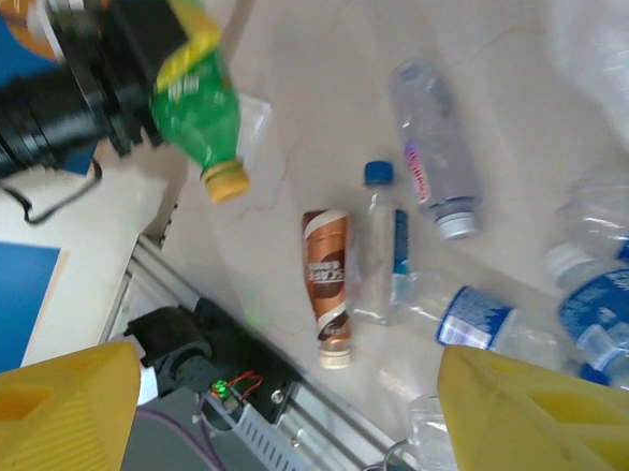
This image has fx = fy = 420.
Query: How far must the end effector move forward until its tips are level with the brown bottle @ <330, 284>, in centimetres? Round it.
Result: 28 centimetres
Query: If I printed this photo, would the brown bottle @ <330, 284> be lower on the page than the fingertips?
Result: no
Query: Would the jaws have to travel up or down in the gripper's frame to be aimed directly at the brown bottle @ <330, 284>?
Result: down
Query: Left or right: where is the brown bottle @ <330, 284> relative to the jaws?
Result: right
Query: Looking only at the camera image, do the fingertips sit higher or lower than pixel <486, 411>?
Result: higher
